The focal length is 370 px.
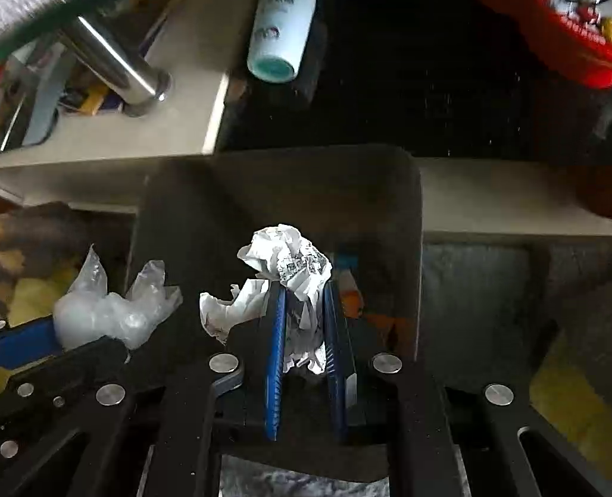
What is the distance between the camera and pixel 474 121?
21.3cm

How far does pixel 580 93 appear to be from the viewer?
195mm

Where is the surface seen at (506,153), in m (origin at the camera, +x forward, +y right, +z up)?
(0.205, 0.130, 0.058)

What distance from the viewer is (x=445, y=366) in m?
0.370

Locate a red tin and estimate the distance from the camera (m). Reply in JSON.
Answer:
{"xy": [569, 16], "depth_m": 0.158}

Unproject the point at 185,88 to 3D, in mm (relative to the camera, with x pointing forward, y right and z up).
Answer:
(269, -100, 130)

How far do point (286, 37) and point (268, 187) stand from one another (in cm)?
10.9

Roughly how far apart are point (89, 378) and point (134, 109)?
0.236 metres

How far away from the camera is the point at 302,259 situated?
0.125m

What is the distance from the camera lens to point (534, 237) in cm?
33.0

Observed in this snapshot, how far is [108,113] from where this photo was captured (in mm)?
285

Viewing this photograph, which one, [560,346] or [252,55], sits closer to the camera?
[252,55]

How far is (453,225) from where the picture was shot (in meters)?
0.350

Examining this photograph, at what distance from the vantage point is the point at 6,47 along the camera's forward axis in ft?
0.353

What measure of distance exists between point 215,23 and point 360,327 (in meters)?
0.305

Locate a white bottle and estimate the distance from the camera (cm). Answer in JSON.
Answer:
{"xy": [283, 16], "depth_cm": 22.3}

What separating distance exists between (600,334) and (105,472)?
0.951 feet

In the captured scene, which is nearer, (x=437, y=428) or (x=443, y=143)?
(x=437, y=428)

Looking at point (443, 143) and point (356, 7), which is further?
point (356, 7)
